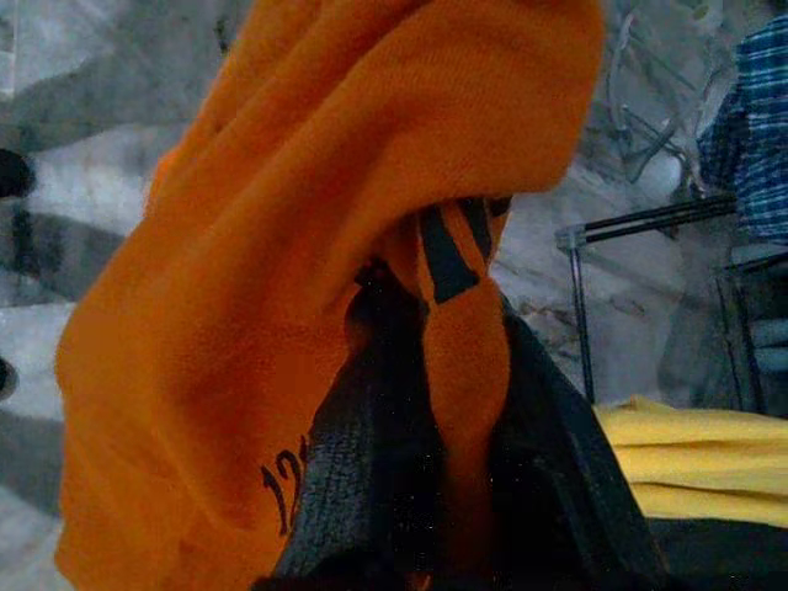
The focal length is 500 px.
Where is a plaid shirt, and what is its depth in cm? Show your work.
Location: (745, 142)
Opposite edges: (743, 41), (743, 227)
Size in the image = 227 - 41 = 186 px
Actual size ≈ 18.6 cm
Distance from the camera = focal length * actual size / size in the image = 500 * 18.6 / 186 = 50.0 cm
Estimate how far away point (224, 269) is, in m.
0.086
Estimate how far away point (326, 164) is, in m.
0.072
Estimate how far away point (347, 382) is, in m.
0.064
